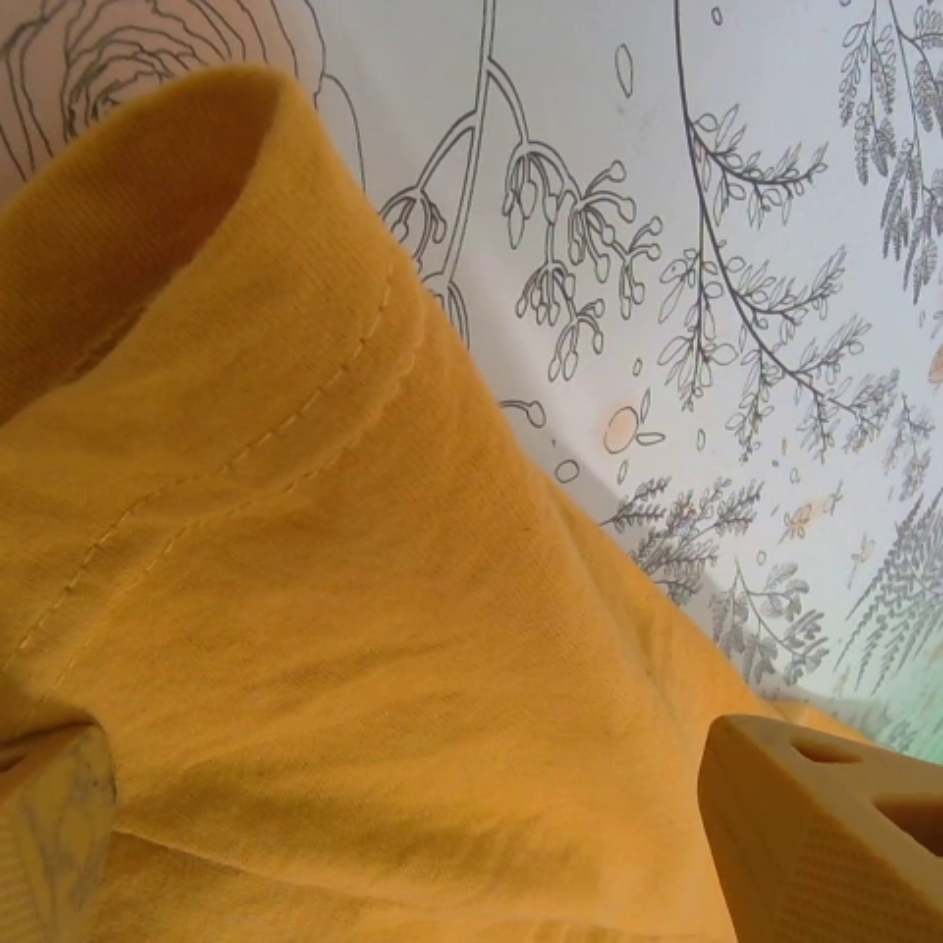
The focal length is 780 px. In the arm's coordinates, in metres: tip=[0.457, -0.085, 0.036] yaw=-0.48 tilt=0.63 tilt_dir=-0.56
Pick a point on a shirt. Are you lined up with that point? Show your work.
Shirt: at (260, 590)
Spot straight below the gripper: (349, 700)
Gap right in the image ≈ -0.010 m
Gap up in the image ≈ 0.022 m
Image right, in the arm's axes = (cos(yaw), sin(yaw)) = (cos(-0.48), sin(-0.48)) = (0.887, -0.462)
Image up, in the arm's axes = (-sin(yaw), cos(yaw)) = (0.462, 0.887)
Move = gap right × image right + gap up × image up = -0.010 × (0.887, -0.462) + 0.022 × (0.462, 0.887) = (0.001, 0.024) m
New position = tip + move = (0.457, -0.085) + (0.001, 0.024) = (0.458, -0.061) m
Length of the move = √(0.001² + 0.024²) = 0.024 m
Lined up (within 0.02 m)? 0.024 ≥ 0.02, so no
